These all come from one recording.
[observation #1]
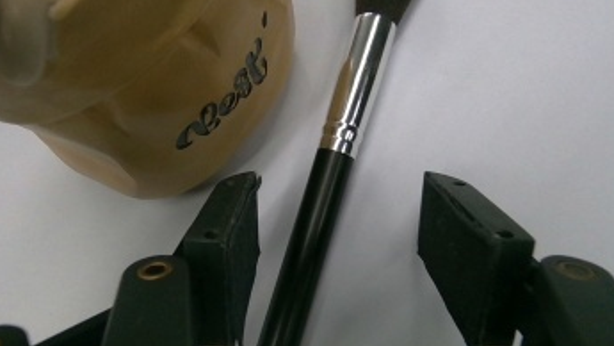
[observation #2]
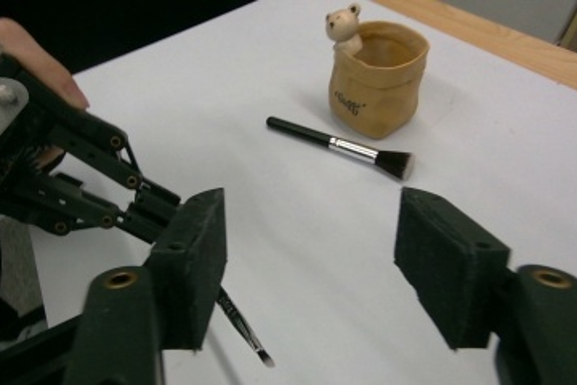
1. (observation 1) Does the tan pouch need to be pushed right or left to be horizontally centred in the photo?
right
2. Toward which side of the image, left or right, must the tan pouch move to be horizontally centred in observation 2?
left
